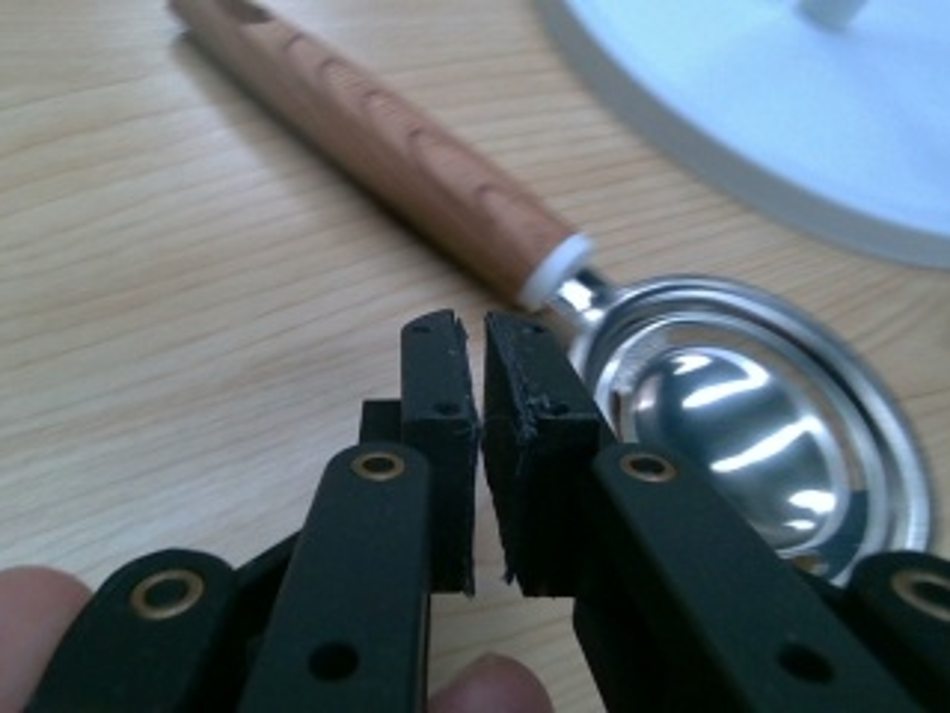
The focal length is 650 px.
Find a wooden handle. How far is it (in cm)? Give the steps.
Pixel: (414, 164)
Edges: (348, 168), (401, 100)
Apparent span = √((401 − 348)² + (168 − 100)²) = 86 px
Physical span ≈ 1.9 cm
Distance from the camera = focal length × physical span / apparent span = 650 × 1.9 / 86 = 14.4 cm
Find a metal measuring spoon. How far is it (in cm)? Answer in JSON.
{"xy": [728, 384], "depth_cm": 13.6}
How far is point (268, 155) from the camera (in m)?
0.151
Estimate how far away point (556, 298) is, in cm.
13.0
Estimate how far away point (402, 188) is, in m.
0.136
